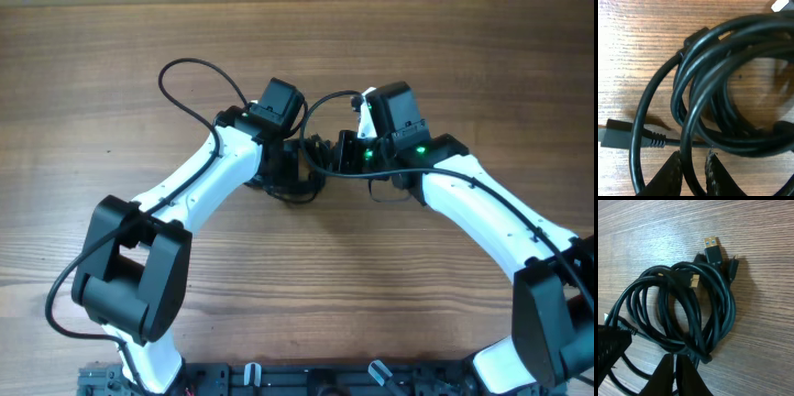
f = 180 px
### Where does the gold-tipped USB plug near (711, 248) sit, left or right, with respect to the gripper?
right

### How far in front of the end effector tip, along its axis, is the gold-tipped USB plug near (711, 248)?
4.3 inches

